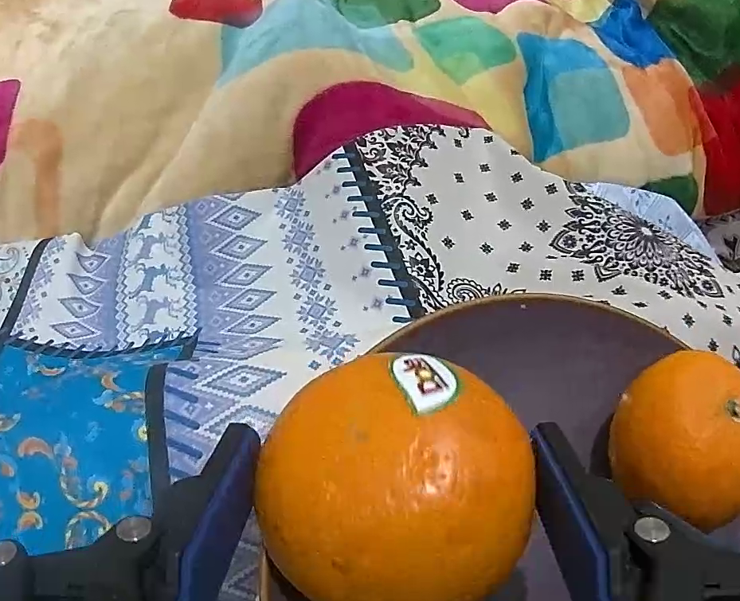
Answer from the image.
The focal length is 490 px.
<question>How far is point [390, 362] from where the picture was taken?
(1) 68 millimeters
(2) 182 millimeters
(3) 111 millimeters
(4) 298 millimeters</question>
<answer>(3)</answer>
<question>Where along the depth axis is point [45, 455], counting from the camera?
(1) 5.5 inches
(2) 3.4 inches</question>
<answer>(1)</answer>
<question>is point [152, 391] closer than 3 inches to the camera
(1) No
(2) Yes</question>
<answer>(1)</answer>
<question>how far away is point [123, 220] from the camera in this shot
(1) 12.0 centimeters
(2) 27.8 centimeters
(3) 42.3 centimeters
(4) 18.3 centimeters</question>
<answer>(2)</answer>
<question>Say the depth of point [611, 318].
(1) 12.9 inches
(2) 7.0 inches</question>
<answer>(2)</answer>
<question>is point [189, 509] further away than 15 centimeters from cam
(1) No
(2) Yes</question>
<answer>(1)</answer>
